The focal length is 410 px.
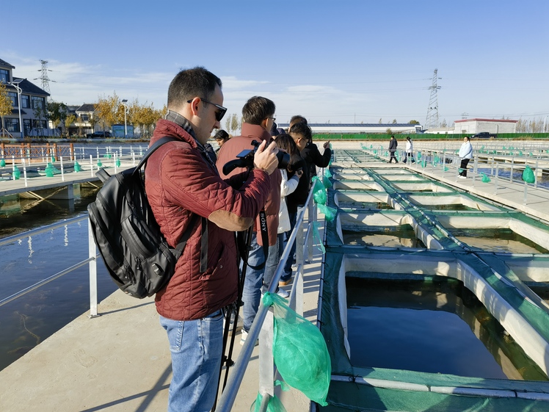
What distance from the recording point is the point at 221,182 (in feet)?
5.25

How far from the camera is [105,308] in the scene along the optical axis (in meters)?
3.75

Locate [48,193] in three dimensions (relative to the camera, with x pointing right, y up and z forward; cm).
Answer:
(-944, 52, 1694)

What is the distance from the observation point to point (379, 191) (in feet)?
40.3

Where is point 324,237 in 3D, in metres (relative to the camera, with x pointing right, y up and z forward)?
(0.76, -0.48, 6.13)

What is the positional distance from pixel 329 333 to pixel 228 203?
7.04ft

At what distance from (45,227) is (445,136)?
6308cm

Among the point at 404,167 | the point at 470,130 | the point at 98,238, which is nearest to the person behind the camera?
the point at 98,238

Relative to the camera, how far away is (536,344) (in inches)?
135

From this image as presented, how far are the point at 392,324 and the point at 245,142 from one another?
9.76 ft

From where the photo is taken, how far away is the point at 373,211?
8.70 meters

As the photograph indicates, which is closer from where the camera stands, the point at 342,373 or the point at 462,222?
the point at 342,373

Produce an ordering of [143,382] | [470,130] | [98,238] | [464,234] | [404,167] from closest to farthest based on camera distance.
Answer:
[98,238]
[143,382]
[464,234]
[404,167]
[470,130]

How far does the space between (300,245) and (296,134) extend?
52.6 inches

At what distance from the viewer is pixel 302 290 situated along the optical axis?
291cm

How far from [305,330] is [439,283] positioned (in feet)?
14.1

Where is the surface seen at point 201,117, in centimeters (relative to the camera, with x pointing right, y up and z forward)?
(-31, 38, 175)

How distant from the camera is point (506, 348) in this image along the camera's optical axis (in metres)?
4.02

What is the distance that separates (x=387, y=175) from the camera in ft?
53.5

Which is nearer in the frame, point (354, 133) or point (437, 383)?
point (437, 383)

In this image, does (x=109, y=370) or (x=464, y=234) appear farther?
(x=464, y=234)

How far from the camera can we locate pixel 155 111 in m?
73.5

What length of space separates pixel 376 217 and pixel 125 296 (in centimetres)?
601
